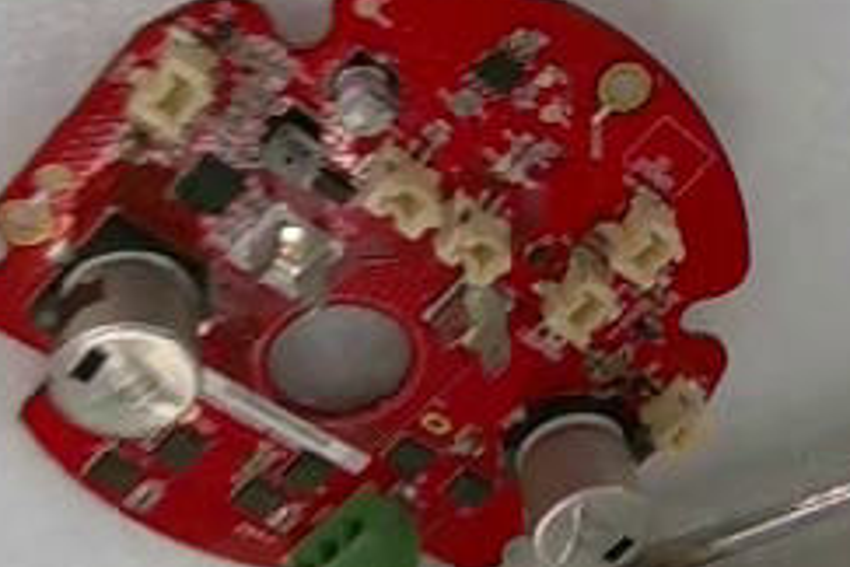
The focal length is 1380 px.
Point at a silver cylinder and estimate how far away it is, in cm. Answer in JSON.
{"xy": [127, 341], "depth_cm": 14.5}
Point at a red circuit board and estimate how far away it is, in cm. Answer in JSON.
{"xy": [547, 124], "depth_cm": 15.7}
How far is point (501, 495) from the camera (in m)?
0.19
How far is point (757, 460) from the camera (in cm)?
20.4
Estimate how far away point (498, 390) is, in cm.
17.9
